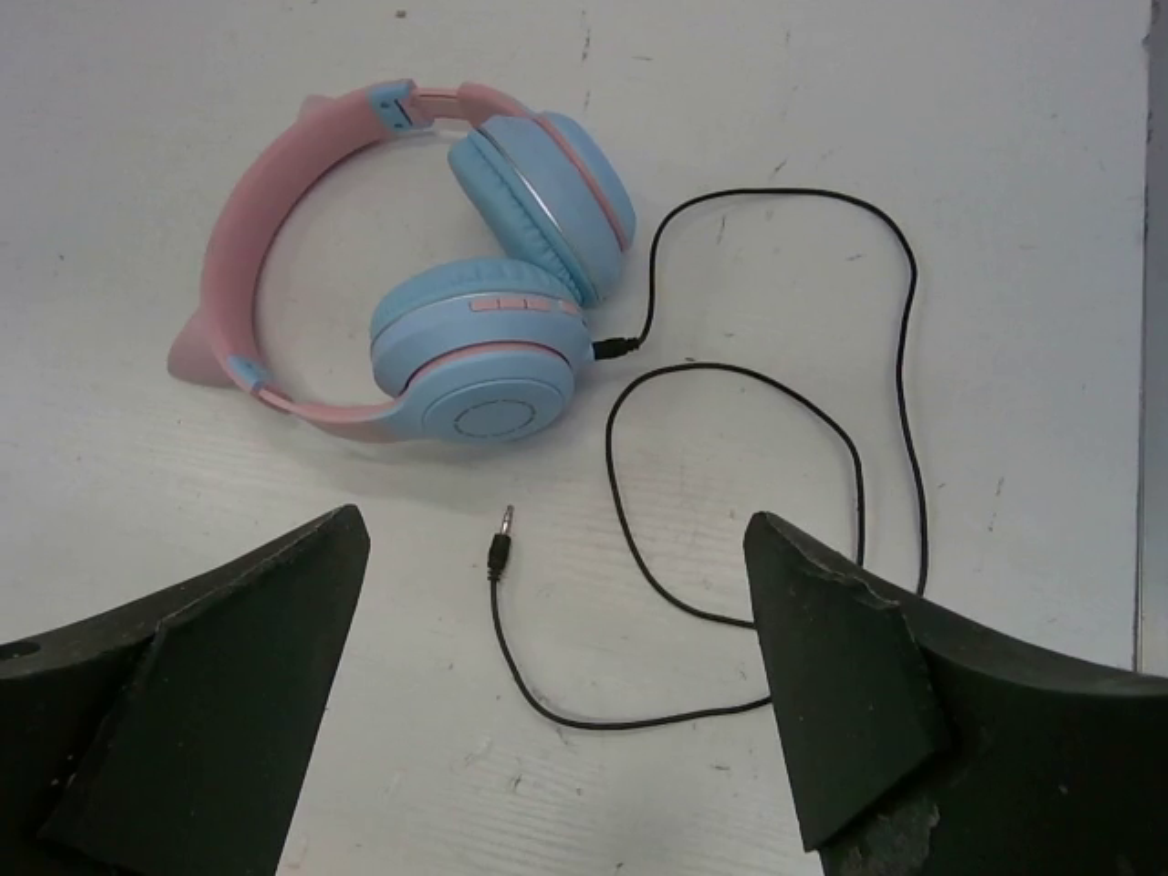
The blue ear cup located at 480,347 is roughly 0.09 m across.
